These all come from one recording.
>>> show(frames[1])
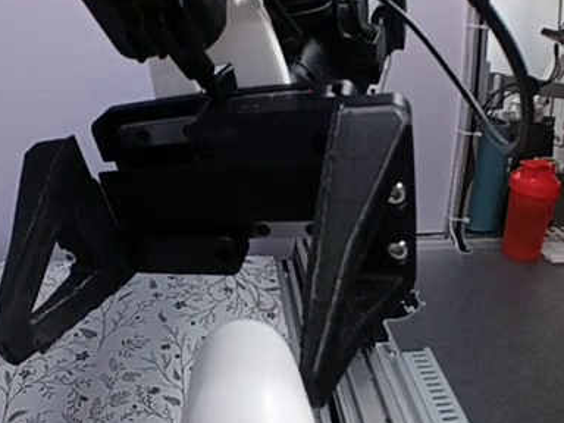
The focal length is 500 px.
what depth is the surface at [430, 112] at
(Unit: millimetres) Measured from the camera, the surface at [430, 112] is 814 mm away.
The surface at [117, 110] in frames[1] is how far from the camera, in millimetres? The camera is separated from the surface at [117, 110] in frames[1] by 180 mm.
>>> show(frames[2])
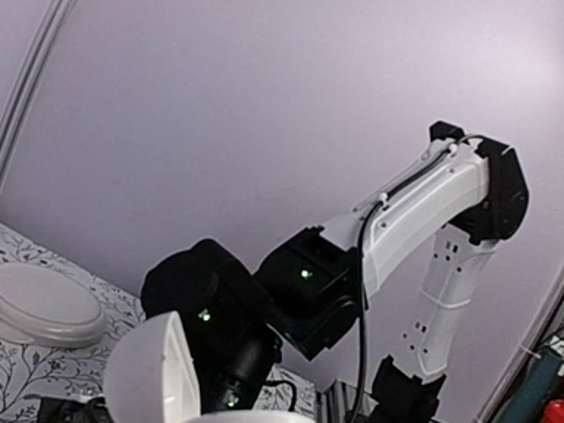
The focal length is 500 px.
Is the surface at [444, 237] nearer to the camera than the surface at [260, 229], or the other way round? In this photo, of the surface at [260, 229] and the surface at [444, 237], the one closer to the camera is the surface at [444, 237].
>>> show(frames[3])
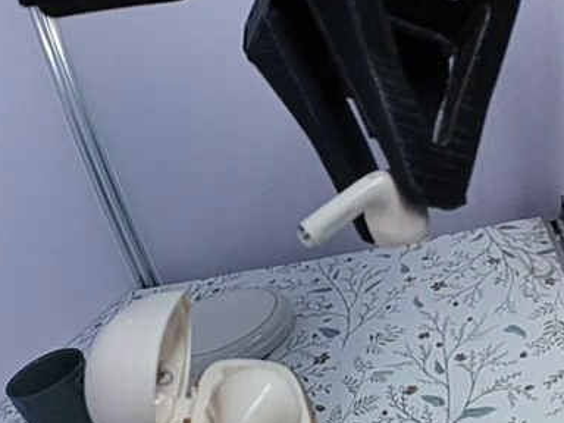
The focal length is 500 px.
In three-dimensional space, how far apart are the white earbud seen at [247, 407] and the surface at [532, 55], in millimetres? A straight line from the white earbud seen at [247, 407] to the surface at [532, 55] would be 682 mm long.
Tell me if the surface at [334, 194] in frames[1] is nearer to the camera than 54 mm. No
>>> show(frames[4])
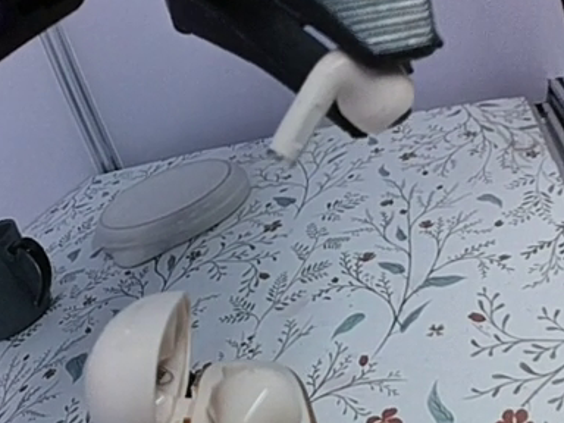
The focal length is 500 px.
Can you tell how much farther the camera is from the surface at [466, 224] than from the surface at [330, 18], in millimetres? The depth of the surface at [466, 224] exceeds that of the surface at [330, 18] by 272 mm.
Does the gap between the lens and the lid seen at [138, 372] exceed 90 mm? No
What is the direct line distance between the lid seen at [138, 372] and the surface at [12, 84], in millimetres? The distance from the lid seen at [138, 372] to the surface at [12, 84] is 794 mm.
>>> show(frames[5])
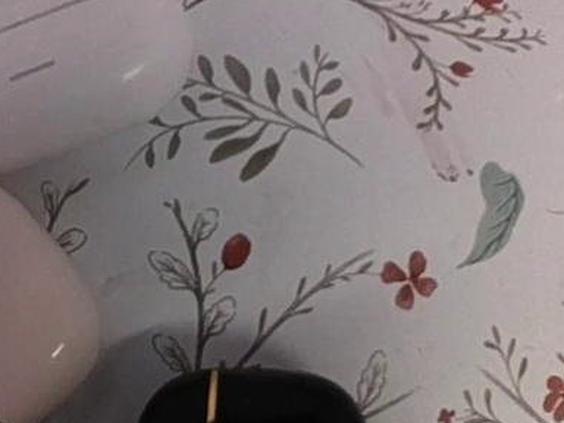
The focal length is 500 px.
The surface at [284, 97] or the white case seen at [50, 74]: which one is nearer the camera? Between the surface at [284, 97] and the white case seen at [50, 74], the one closer to the camera is the white case seen at [50, 74].
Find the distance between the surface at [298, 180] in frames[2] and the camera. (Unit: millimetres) The z-distance from the camera to the surface at [298, 180] in frames[2] is 815 mm.
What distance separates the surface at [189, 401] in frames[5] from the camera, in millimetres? From where the picture was taken, the surface at [189, 401] in frames[5] is about 82 mm away.
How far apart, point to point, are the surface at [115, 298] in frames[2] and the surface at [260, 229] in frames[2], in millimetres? As the crow flies, the surface at [115, 298] in frames[2] to the surface at [260, 229] in frames[2] is 262 mm.
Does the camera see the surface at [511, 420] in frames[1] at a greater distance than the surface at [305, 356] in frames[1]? Yes
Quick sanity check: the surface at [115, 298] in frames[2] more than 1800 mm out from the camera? No
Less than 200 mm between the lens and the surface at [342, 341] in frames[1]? Yes
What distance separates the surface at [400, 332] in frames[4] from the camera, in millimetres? By my estimate, the surface at [400, 332] in frames[4] is 281 mm from the camera.
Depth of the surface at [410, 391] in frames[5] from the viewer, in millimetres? The range from the camera to the surface at [410, 391] in frames[5] is 101 mm.
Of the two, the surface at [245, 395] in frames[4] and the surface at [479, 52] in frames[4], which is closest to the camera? Weighing the surface at [245, 395] in frames[4] against the surface at [479, 52] in frames[4] for camera distance, the nearer is the surface at [245, 395] in frames[4].
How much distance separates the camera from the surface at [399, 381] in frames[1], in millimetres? In camera coordinates, the surface at [399, 381] in frames[1] has a depth of 529 mm.
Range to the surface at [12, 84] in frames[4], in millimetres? Along the camera's viewing axis, the surface at [12, 84] in frames[4] is 709 mm out.
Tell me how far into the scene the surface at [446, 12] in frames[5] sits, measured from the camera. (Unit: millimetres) The distance from the camera to the surface at [446, 12] in frames[5] is 128 mm.
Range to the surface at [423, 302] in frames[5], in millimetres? Along the camera's viewing axis, the surface at [423, 302] in frames[5] is 107 mm out.
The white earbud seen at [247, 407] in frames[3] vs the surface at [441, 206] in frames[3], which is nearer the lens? Depth-wise, of the white earbud seen at [247, 407] in frames[3] and the surface at [441, 206] in frames[3], the nearer is the white earbud seen at [247, 407] in frames[3].
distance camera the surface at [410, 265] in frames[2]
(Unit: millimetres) The surface at [410, 265] in frames[2] sits 810 mm from the camera.
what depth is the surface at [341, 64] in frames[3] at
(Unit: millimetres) From the lens, the surface at [341, 64] in frames[3] is about 118 mm away.
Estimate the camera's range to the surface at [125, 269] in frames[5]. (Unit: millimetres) The distance between the lens and the surface at [125, 269] in frames[5] is 104 mm.
